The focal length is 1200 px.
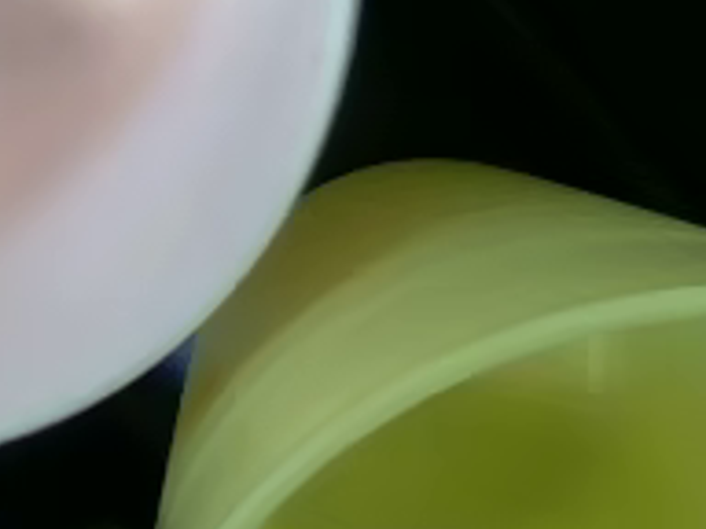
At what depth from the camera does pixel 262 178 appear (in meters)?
0.086

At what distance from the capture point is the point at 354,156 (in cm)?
17.3

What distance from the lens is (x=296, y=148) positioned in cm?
8.3

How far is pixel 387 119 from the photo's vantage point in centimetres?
17.2

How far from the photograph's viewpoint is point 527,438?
167mm

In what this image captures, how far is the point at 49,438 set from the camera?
182mm
